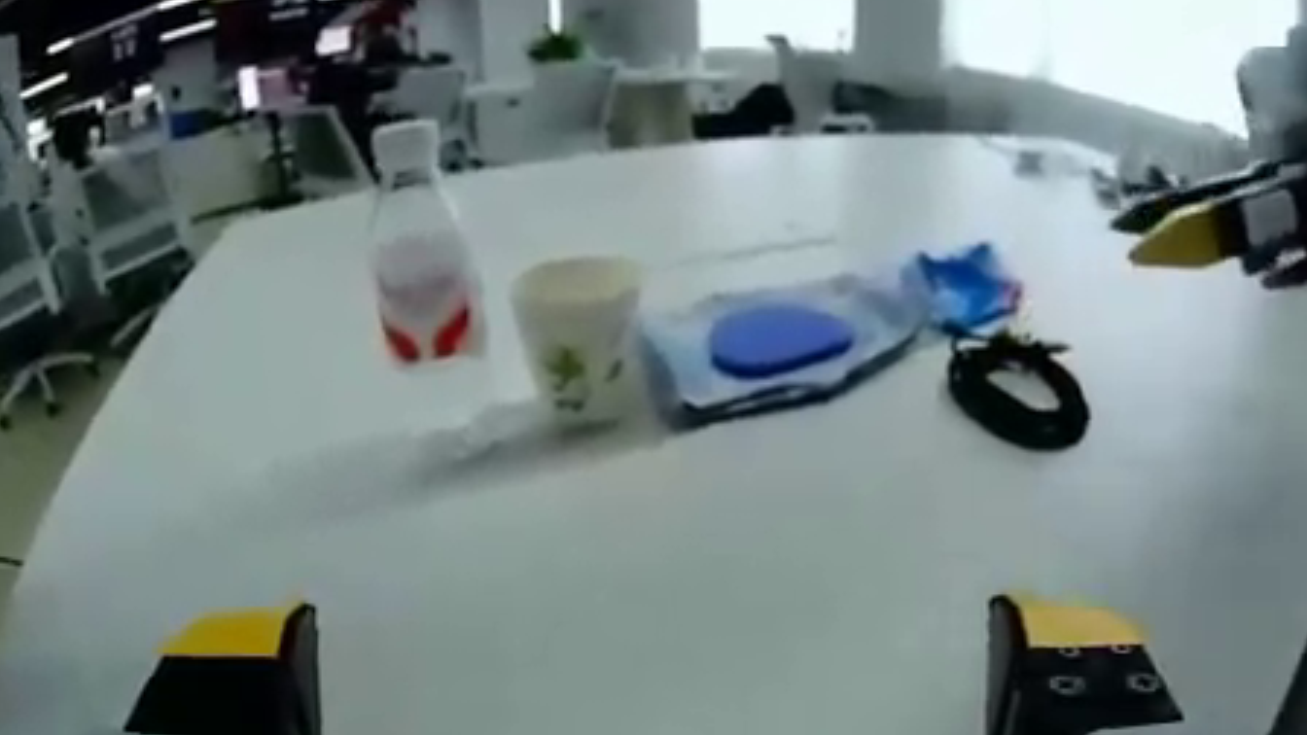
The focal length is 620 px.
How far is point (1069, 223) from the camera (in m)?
0.73
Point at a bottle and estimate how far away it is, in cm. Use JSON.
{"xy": [433, 319], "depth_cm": 28.6}
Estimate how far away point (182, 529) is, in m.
0.27
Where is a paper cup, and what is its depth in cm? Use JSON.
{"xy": [576, 304], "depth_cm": 30.9}
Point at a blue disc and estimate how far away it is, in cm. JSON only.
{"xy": [777, 339], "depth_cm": 41.0}
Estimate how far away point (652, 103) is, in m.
3.10
